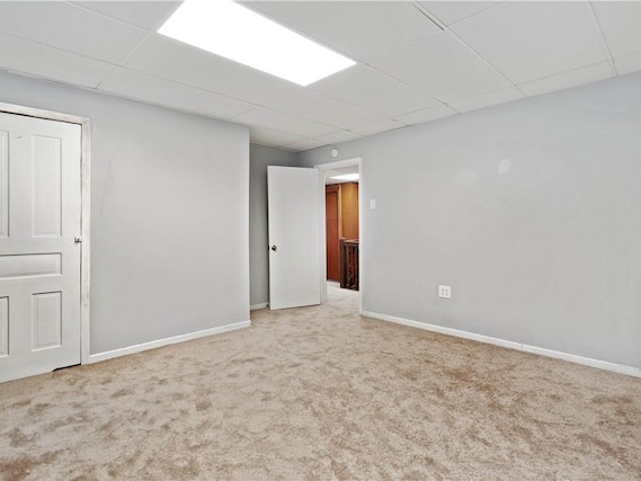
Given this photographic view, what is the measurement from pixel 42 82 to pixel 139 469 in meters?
2.89

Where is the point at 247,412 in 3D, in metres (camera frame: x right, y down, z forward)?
(-0.46, 1.09, 2.18)

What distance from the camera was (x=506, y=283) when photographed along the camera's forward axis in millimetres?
3436

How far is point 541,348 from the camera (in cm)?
322

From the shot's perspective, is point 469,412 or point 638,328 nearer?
point 469,412

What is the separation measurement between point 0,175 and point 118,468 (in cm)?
228

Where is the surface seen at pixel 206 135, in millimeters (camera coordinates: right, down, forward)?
(-1217, -1117, 3679)

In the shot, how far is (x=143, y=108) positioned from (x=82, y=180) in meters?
0.87

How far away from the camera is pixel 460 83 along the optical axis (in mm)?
2883

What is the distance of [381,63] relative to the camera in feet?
8.19

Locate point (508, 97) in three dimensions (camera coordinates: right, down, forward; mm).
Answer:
(1706, -1301, 3216)

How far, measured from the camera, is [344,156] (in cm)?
484

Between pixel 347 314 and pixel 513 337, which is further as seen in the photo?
pixel 347 314

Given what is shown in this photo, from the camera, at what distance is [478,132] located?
357 centimetres

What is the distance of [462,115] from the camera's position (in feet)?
12.0

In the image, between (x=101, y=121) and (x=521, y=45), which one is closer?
(x=521, y=45)

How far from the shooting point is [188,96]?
3.06 metres

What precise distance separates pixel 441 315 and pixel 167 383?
2.83 metres

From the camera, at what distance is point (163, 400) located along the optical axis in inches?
91.5

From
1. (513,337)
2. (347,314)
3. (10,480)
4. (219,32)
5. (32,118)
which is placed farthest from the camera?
(347,314)

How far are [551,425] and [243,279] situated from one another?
306cm

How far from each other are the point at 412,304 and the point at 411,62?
2661 millimetres

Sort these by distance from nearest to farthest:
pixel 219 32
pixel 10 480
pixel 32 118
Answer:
pixel 10 480, pixel 219 32, pixel 32 118
